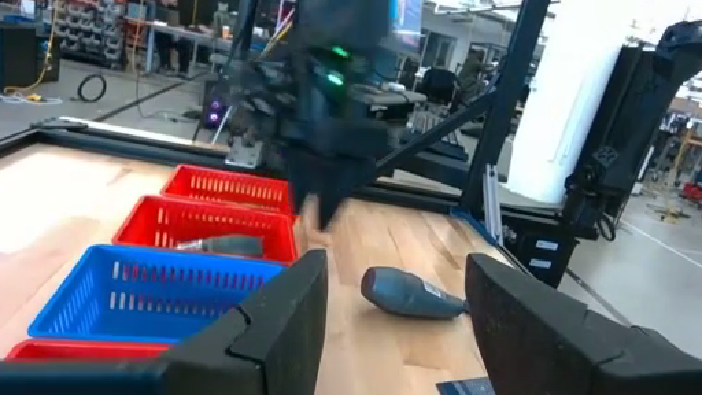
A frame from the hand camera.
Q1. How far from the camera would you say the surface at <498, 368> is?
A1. The depth is 88 mm.

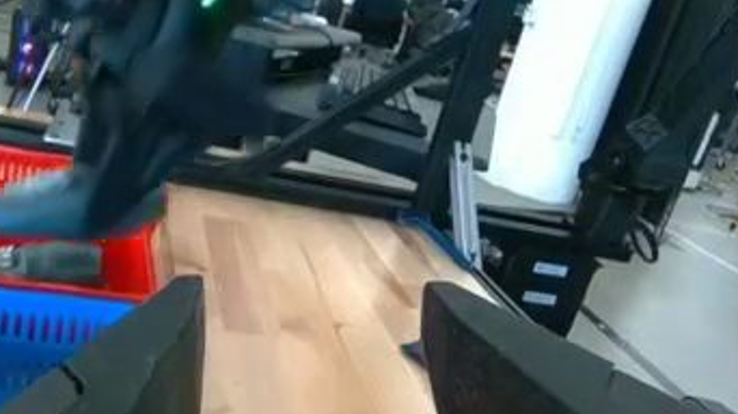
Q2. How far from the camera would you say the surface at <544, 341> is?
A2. The depth is 87 mm.

